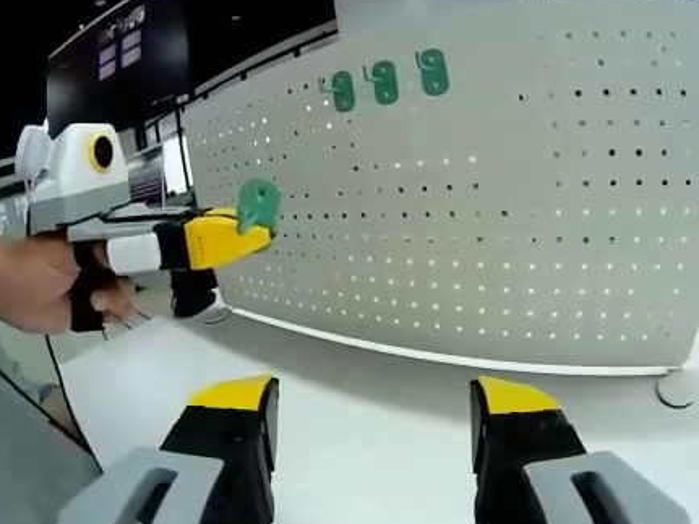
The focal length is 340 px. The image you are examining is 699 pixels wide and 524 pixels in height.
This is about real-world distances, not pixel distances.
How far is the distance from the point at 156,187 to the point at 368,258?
645mm

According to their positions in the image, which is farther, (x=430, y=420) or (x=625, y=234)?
(x=430, y=420)

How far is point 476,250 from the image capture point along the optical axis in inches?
12.54

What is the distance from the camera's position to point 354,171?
0.362 m

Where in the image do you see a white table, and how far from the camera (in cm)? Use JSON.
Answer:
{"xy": [365, 390], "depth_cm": 36.8}

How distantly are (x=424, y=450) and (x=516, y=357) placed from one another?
0.147 m

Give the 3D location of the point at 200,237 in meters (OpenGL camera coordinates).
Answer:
(-0.083, 0.012, -0.178)

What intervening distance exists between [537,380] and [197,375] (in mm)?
426

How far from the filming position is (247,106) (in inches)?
16.43

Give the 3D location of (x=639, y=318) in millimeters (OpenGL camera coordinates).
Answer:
(279, -66, -243)

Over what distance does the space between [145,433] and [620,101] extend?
580 mm

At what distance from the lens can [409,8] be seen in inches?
88.40

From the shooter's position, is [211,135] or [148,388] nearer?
[148,388]

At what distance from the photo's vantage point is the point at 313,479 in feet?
0.842

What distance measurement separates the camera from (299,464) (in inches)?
10.79

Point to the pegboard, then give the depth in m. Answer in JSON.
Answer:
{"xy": [511, 193], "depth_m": 0.279}

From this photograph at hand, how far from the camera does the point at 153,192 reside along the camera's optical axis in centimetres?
75.8

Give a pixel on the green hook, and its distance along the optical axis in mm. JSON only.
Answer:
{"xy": [258, 205], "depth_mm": 191}

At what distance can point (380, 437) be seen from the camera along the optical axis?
0.296 metres

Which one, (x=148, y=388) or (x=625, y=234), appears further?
(x=148, y=388)
